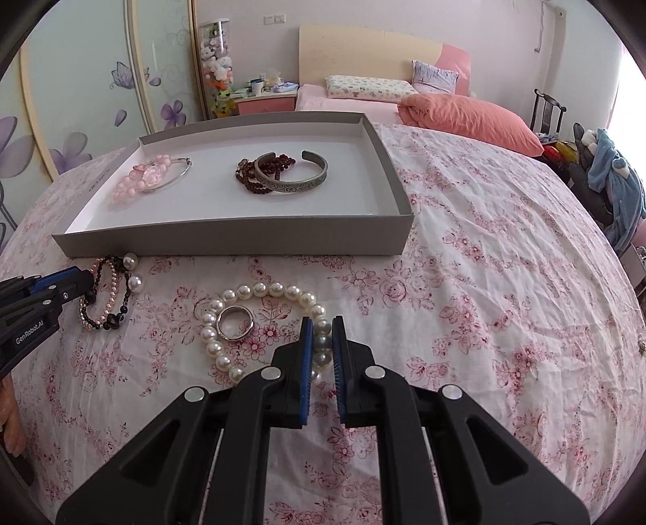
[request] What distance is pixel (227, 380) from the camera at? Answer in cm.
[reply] Roughly 10.7cm.
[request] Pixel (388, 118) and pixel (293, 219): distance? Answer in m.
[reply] Roughly 1.335m.
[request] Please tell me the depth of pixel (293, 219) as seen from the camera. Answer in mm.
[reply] Roughly 131mm.
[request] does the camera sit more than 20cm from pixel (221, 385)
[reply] No.
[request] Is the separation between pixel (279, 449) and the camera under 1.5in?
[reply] No.
